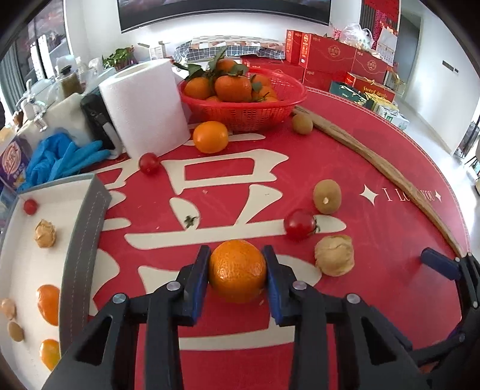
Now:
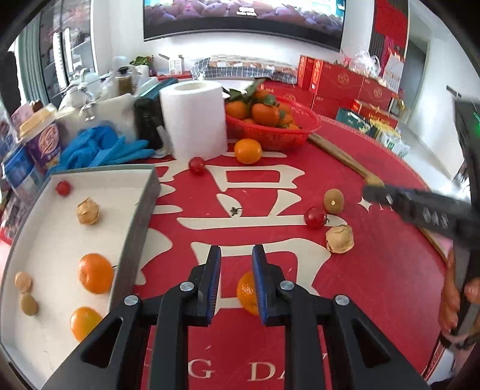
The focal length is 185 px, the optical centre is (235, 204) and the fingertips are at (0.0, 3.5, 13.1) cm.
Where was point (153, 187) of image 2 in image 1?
[97, 198]
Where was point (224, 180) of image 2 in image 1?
[181, 178]
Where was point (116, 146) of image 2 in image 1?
[66, 155]
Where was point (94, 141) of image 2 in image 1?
[50, 152]
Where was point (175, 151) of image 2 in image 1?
[127, 148]
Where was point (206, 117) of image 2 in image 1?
[154, 103]
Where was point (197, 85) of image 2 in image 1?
[141, 68]
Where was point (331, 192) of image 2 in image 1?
[323, 185]
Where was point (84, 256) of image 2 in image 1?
[39, 288]
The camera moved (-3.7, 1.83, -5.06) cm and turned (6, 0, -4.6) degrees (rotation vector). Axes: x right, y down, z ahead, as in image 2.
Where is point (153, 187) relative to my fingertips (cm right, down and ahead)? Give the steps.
Match in image 1: (97, 198)
Lens distortion: too large to triangulate
Estimated depth ≈ 18.2 cm
Right of the camera ≈ -8.8 cm
Down from the camera ≈ -1.8 cm
From the fingertips = (right, down, depth) − fingertips = (-8.8, -1.8, 18.2) − (0.0, 3.5, 13.1) = (-8.8, -5.3, 5.1) cm
Between the fingers? no
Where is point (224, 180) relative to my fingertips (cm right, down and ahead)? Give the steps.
Match in image 1: (181, 178)
Lens distortion: small
Without the rotation = (181, 178) rotated by (-6, 0, 4.6) degrees = (183, 193)
Disparity in x = 183 − 224 = -41 px
Pixels from centre = 183 − 235 = -52 px
Depth = (focal length × move right − pixels from centre × move ahead) ÷ disparity = (185 × (-3.7) − (-52) × (-5.06)) ÷ (-41) = (-684.5 − 263.12) ÷ (-41) = -947.62 ÷ (-41) = 23.1 cm
Right of the camera = (x − centre x) × depth ÷ focal length = (224 − 235) × 23.1 ÷ 185 = -1.4 cm
Down from the camera = (y − centre y) × depth ÷ focal length = (180 − 204) × 23.1 ÷ 185 = -3.0 cm
From the fingertips = (right, down, depth) − fingertips = (-1.4, -3.0, 23.1) − (0.0, 3.5, 13.1) = (-1.4, -6.5, 10.0) cm
Between the fingers? no
